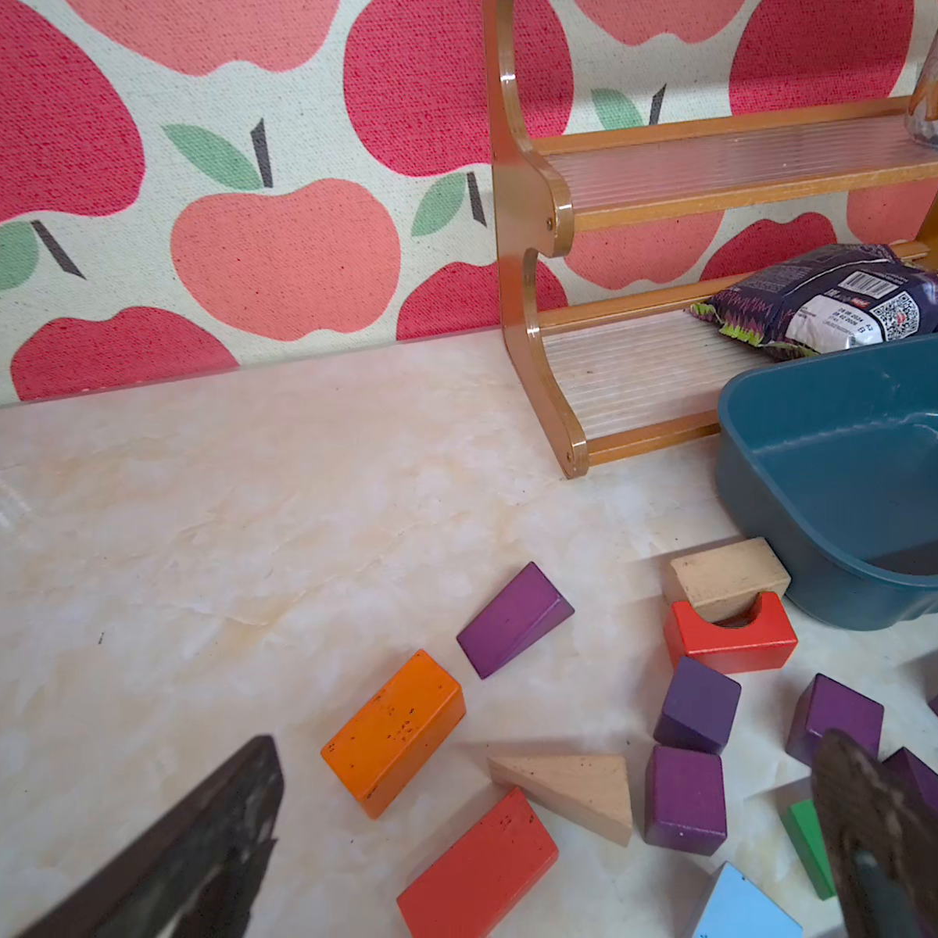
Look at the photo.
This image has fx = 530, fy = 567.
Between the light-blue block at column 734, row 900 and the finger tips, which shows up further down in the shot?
The light-blue block at column 734, row 900 is further down in the shot.
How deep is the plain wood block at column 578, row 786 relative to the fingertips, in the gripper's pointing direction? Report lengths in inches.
2.9 in in the pointing direction.
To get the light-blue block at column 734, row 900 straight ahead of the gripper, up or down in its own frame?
In the gripper's frame, pointing straight at the light-blue block at column 734, row 900 requires the gripper to move down.
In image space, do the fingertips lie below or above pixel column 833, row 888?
In the photo, the fingertips are above pixel column 833, row 888.
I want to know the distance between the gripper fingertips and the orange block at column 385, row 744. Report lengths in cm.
approx 16.5 cm
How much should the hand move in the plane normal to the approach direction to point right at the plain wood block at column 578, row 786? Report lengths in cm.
It's 1.6 cm to the right and 12.5 cm down.
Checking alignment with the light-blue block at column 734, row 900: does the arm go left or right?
Right for the light-blue block at column 734, row 900.
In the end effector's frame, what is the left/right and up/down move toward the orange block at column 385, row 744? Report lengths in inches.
The sideways and vertical offset from the gripper's axis to the orange block at column 385, row 744 is 2.7 in to the left and 4.8 in down.
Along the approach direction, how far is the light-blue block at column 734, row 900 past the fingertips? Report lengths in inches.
The light-blue block at column 734, row 900: 1.6 in.
